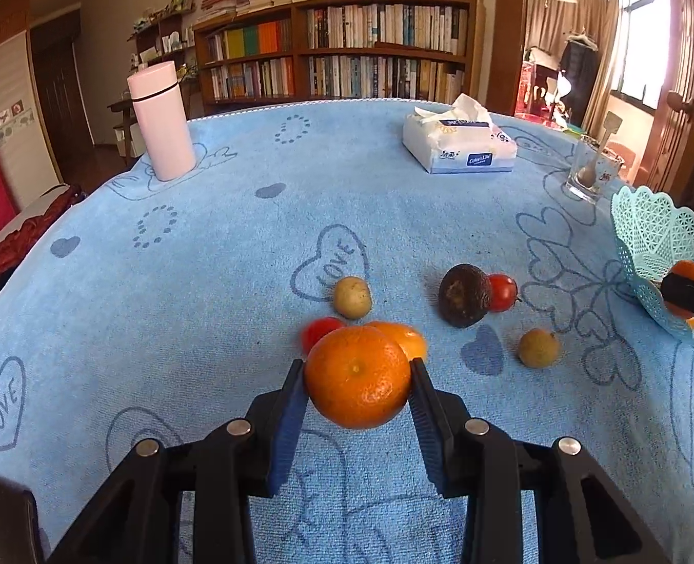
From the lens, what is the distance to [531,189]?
319 millimetres

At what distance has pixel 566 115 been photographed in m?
2.518

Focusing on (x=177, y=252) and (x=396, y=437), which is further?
(x=177, y=252)

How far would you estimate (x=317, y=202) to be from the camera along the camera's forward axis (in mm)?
292

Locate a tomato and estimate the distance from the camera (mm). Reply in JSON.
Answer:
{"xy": [503, 291], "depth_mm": 194}

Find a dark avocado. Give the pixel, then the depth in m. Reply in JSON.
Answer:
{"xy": [464, 294], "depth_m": 0.189}

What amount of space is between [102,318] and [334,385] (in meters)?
0.209

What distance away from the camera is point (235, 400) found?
16.6 cm

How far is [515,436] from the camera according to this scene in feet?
0.474

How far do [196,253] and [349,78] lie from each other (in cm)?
136.3

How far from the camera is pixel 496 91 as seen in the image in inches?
43.08

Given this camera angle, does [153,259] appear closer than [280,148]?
Yes

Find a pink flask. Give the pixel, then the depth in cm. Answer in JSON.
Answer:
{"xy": [161, 121], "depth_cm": 30.7}

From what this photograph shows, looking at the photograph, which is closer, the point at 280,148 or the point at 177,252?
the point at 177,252

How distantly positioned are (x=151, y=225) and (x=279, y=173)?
6.14 inches

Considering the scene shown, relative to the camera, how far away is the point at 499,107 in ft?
3.730

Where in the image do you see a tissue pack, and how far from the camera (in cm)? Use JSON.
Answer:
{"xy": [457, 145], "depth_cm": 31.7}

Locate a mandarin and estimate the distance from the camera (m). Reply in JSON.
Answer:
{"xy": [359, 382], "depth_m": 0.099}

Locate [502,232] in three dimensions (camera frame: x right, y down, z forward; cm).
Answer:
(14.4, -4.6, 26.4)

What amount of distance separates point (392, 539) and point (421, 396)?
0.298 ft

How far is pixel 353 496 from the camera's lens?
13.0cm

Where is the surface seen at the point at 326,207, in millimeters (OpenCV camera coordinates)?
(-19, -69, 287)
